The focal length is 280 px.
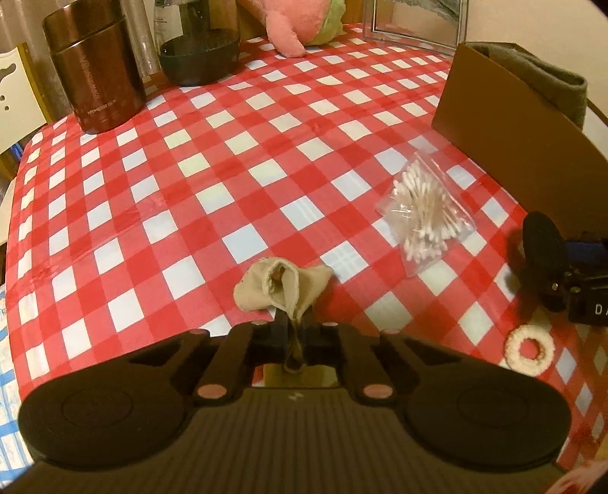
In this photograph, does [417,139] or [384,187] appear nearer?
[384,187]

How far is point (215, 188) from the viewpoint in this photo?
0.801 ft

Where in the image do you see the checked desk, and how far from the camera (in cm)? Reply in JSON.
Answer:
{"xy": [213, 171], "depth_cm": 25.5}

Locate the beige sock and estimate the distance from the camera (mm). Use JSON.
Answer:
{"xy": [283, 286], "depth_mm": 152}

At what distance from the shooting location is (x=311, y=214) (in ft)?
0.758

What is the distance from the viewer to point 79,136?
0.297 m

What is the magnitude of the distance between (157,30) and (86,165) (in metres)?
0.209

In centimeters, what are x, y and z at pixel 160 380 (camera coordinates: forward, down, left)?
(6.0, 3.6, 3.5)

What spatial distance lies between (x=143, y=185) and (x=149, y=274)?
0.327 ft

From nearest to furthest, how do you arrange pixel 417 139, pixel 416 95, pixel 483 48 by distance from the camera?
pixel 483 48, pixel 417 139, pixel 416 95

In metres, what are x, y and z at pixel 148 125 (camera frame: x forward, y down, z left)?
(0.299, -0.145, 0.184)

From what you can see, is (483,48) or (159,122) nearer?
(483,48)

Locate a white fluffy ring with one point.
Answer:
(530, 349)

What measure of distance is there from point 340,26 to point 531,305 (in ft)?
1.656

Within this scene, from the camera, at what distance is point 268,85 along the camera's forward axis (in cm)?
33.6

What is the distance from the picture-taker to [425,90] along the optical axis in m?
0.344

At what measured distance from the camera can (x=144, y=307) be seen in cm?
18.5

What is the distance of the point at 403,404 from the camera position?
0.055 metres

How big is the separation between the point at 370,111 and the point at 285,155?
5.09 inches

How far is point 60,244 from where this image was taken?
0.685ft
